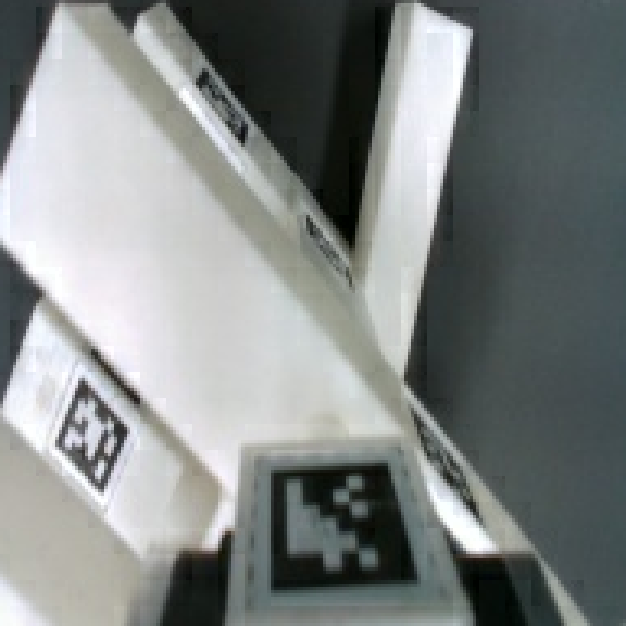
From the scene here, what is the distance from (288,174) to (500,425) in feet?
0.379

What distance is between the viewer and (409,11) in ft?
0.572

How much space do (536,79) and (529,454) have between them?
0.093m

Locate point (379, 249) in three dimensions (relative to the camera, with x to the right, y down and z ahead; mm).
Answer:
(23, -13, 181)

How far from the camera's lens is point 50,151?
10.1 centimetres

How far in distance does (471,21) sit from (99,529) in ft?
0.549

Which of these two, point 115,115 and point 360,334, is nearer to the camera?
point 115,115

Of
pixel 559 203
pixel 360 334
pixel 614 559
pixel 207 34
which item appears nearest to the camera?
pixel 360 334

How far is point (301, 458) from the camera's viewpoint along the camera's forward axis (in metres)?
0.085

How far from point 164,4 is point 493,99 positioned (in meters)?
0.128

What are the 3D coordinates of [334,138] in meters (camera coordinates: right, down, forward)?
(0.008, -0.039, 0.205)

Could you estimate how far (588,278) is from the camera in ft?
0.734

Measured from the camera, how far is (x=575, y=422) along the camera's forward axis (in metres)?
0.235

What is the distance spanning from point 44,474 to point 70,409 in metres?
0.044

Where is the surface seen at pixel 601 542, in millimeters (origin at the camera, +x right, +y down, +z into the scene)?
(136, 61, 247)

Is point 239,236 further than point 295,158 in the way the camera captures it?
No

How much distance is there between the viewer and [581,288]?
22.4 centimetres

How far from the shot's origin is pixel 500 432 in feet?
0.764

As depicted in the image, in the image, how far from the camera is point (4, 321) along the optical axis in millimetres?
208

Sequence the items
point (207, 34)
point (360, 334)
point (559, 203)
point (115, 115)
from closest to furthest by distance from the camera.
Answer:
point (115, 115), point (360, 334), point (207, 34), point (559, 203)

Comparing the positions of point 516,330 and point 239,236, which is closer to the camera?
point 239,236

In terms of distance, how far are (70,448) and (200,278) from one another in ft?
0.365

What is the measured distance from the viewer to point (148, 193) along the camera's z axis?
0.344 ft
